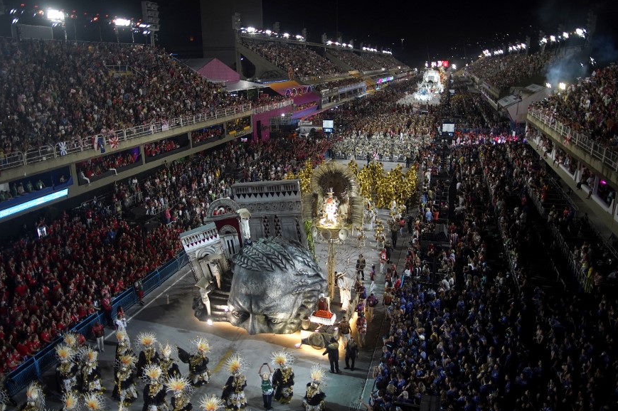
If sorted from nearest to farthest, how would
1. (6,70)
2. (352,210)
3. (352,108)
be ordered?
1. (352,210)
2. (6,70)
3. (352,108)

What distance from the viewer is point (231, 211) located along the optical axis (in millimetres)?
18415

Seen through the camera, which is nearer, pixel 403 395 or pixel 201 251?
pixel 403 395

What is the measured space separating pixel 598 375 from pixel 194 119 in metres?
29.8

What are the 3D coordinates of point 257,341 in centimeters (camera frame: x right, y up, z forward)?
(-173, -453, 1599)

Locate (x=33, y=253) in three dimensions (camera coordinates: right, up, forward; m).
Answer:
(-10.98, -1.91, 18.98)

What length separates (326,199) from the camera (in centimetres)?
1840

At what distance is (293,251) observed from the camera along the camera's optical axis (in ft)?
54.8

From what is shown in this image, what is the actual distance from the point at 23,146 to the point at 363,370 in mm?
17630

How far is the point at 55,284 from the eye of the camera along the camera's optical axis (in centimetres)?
1737

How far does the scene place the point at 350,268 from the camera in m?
22.2

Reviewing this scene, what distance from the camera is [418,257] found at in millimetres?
19433

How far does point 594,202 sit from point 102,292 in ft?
61.4

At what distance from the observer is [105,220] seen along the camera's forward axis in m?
24.0

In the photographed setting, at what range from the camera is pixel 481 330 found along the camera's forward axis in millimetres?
12756

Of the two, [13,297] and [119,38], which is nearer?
[13,297]

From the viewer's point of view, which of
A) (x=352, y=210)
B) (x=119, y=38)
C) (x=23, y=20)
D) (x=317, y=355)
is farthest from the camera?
(x=119, y=38)

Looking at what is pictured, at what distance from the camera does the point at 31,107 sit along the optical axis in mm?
24407

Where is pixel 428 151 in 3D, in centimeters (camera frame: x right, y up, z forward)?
(1039, 466, 4276)

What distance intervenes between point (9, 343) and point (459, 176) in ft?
90.8

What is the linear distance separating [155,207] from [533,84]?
41.2 m

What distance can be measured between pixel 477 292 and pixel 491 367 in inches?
163

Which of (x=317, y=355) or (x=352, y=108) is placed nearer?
(x=317, y=355)
